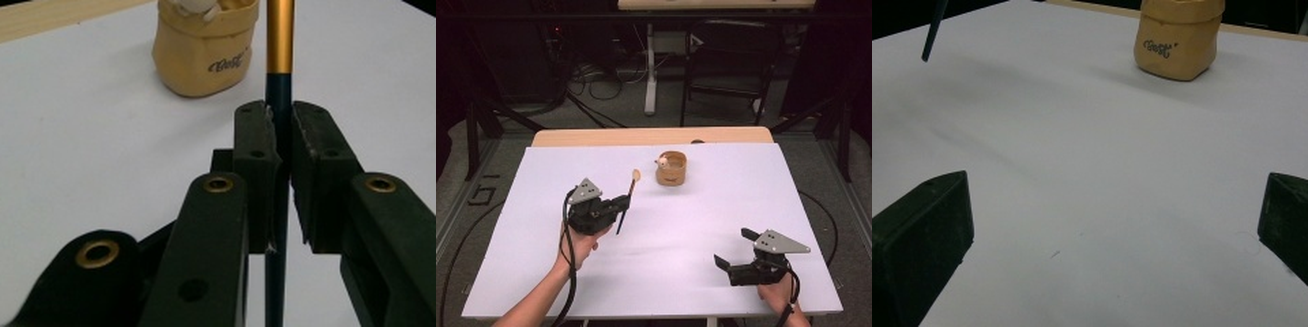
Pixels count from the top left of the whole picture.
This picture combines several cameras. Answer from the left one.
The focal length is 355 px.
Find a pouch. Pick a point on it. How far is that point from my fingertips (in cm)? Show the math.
Where the fingertips would meet: at (287, 138), depth: about 11.2 cm
Pouch: at (205, 38), depth: about 25.6 cm
Ahead = object depth - fingertip depth = 25.6 - 11.2 = 14.4 cm
Right of the fingertips: about -4.6 cm
Down from the fingertips: about -7.0 cm
Total distance = sqrt(ahead^2 + right^2 + down^2) = sqrt(14.4^2 + (-4.6)^2 + (-7.0)^2) = 16.7 cm
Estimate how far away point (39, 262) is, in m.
0.19
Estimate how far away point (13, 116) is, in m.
0.26
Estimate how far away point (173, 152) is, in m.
0.26
